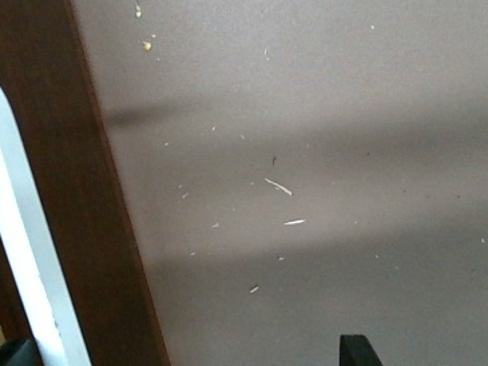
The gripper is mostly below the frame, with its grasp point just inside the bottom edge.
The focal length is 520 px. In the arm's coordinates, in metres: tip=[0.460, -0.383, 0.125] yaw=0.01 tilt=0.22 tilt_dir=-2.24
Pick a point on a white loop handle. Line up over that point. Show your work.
White loop handle: at (16, 247)
Spot straight below the gripper: (234, 209)
Gap right in the image ≈ -0.037 m
Gap up in the image ≈ 0.047 m (as if seen from straight overhead; perspective puts the point's pixel below the landing spot)
Image right, in the arm's axes = (cos(yaw), sin(yaw)) = (cos(0.01), sin(0.01)) = (1.000, 0.010)
Image up, in the arm's axes = (-sin(yaw), cos(yaw)) = (-0.010, 1.000)
Move = gap right × image right + gap up × image up = -0.037 × (1.000, 0.010) + 0.047 × (-0.010, 1.000) = (-0.037, 0.047) m
New position = tip + move = (0.460, -0.383) + (-0.037, 0.047) = (0.423, -0.336) m
Distance to move = √((-0.037)² + 0.047²) = 0.060 m
Lined up already (within 0.02 m)? 0.060 ≥ 0.02, so no
